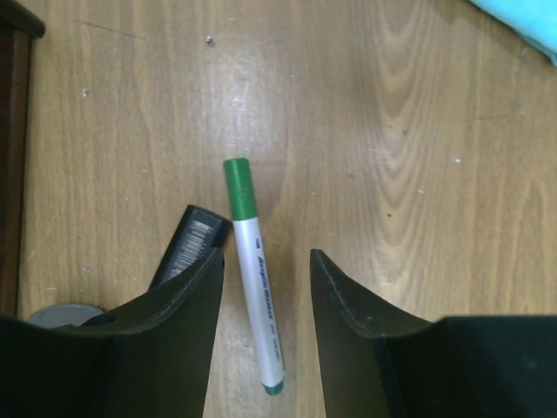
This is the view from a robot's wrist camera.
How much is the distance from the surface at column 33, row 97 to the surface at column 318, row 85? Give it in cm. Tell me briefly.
Roughly 14.5 cm.
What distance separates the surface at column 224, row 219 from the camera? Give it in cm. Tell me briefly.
Close to 16.9 cm.
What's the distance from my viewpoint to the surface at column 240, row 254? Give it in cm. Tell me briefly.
Maybe 17.2 cm.
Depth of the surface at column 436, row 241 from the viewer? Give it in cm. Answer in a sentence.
That's 18.2 cm.
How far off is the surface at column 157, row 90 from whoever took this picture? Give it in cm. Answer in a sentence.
I'd estimate 17.2 cm.
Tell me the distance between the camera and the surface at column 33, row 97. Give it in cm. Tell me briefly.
Maybe 17.1 cm.
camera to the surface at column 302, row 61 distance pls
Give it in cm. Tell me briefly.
17.2 cm.
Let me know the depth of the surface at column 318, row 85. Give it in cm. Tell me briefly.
Around 17.4 cm.
